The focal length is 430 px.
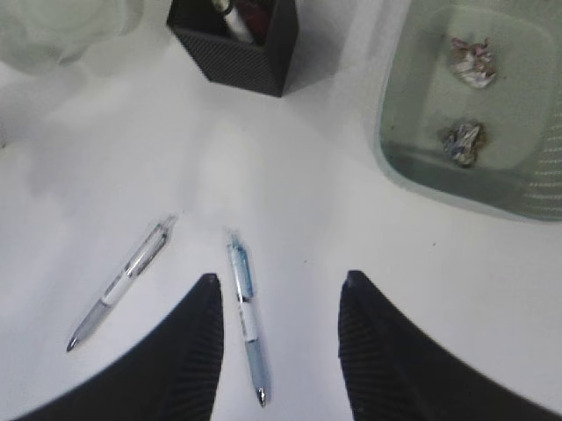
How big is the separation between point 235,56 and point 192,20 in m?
0.045

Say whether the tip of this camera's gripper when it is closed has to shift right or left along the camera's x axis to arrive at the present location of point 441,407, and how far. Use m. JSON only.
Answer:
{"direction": "right", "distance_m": 0.024}

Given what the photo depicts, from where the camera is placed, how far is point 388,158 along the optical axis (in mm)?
378

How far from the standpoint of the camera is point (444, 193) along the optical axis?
35.6cm

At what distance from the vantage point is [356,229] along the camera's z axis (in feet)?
1.231

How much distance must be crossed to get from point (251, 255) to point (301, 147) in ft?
0.351

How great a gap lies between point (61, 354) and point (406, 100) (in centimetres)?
38.3

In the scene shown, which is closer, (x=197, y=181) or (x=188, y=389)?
(x=188, y=389)

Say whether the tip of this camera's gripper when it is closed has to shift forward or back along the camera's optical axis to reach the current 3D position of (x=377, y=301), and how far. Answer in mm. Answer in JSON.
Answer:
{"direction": "back", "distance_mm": 24}

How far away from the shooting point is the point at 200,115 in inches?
15.90

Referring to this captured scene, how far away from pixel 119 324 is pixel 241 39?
0.887 ft

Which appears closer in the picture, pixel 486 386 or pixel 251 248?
pixel 486 386

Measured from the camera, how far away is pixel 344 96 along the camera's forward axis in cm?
39.1

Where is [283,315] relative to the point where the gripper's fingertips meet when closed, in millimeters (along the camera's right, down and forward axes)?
(2, 80, 253)

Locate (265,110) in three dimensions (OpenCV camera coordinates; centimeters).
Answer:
(-1.5, -7.7, 39.8)

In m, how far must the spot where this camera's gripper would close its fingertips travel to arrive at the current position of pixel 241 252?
0.265

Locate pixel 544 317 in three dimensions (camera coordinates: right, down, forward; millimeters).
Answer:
(212, 100, 350)

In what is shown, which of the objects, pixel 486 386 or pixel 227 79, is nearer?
pixel 486 386

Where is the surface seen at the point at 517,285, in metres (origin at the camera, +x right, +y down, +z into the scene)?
(0.192, 0.075, 0.356)

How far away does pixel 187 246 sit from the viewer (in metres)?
0.390

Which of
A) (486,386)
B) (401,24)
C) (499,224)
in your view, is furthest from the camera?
(401,24)

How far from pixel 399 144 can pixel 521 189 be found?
10.4cm

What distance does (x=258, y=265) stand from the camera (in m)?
0.381

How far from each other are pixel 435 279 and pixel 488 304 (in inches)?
1.81

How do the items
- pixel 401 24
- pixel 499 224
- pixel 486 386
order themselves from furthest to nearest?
pixel 401 24, pixel 499 224, pixel 486 386

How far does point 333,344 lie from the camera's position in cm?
36.6

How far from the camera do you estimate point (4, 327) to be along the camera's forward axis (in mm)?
402
